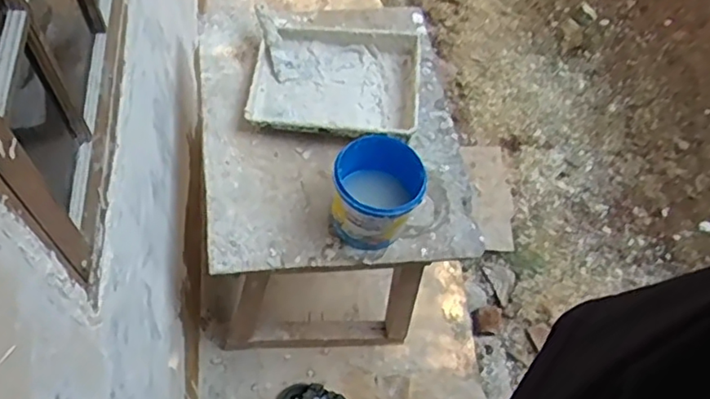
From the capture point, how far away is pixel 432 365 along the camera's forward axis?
1604 millimetres

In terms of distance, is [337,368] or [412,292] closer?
[412,292]

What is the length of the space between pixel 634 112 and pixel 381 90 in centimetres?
149.1

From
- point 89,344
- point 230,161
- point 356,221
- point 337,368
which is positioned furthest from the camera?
point 337,368

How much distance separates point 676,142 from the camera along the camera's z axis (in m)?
2.359

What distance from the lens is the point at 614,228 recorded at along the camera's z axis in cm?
212.5

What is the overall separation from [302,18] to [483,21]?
4.504 ft

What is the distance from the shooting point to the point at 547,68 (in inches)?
98.54

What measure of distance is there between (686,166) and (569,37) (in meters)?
0.712

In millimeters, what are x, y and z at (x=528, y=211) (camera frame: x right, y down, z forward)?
(591, 44, 2094)

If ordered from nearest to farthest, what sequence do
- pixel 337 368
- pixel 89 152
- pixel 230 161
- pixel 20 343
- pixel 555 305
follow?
pixel 20 343
pixel 89 152
pixel 230 161
pixel 337 368
pixel 555 305

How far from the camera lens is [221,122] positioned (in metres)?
1.292

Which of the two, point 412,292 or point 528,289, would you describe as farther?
point 528,289

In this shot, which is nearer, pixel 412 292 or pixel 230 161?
pixel 230 161

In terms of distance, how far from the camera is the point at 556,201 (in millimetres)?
2144

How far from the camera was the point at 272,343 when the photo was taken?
153.5 cm

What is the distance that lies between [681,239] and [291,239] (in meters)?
1.590

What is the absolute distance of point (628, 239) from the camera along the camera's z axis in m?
2.094

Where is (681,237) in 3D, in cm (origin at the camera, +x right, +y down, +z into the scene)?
(112.9, 13.6, 213.8)

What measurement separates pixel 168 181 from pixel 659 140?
1.893 metres

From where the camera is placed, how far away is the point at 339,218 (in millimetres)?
1130

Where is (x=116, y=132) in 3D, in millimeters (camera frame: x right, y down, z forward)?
(-376, -105, 945)

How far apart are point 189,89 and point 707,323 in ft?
5.062
